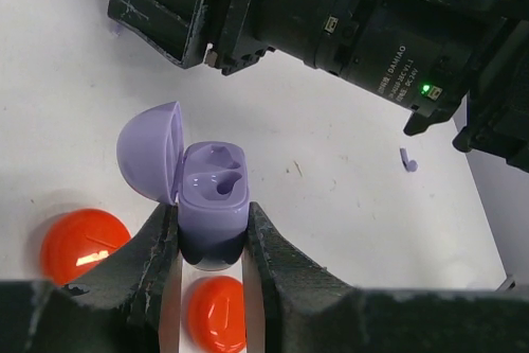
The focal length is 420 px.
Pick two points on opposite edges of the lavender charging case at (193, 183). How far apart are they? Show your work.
Actual span ≈ 2.8 cm
Endpoints: (167, 203), (240, 147)
Span in the image = √((240 − 167)² + (203 − 147)²) = 92 px
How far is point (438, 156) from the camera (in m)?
0.618
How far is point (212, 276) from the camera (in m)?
0.279
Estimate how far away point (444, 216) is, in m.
0.574
